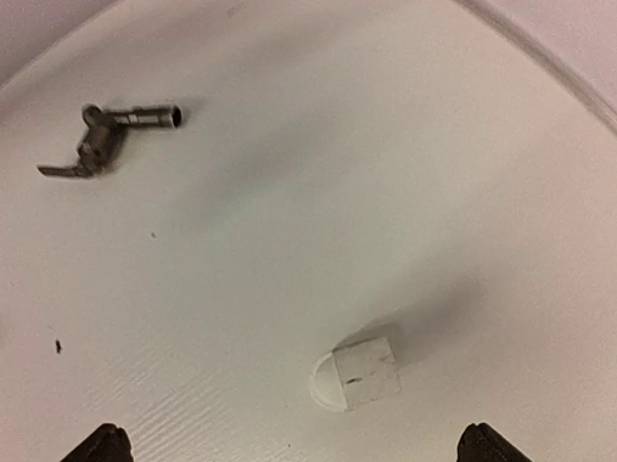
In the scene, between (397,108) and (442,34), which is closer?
(397,108)

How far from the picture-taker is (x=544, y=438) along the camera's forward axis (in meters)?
0.224

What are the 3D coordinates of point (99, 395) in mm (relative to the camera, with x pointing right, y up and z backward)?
(-153, -120, -265)

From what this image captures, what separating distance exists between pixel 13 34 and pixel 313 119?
1.334ft

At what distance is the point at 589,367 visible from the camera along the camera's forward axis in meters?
0.238

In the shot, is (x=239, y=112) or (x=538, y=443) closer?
(x=538, y=443)

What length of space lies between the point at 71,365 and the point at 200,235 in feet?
0.477

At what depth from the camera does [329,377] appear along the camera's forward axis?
0.257m

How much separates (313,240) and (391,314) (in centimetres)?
7.5

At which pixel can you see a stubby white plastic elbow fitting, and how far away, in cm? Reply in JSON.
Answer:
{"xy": [357, 372], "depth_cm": 20.4}

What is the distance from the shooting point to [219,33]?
0.393 meters

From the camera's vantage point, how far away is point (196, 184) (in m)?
0.323

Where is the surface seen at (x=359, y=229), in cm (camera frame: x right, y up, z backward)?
(3.6, 0.1, -29.5)

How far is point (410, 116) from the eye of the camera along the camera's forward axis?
32.9 cm

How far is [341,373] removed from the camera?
8.06 inches

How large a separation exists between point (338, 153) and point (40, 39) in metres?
0.425

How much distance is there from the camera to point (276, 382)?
0.260 meters

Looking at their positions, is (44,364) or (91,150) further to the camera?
(91,150)
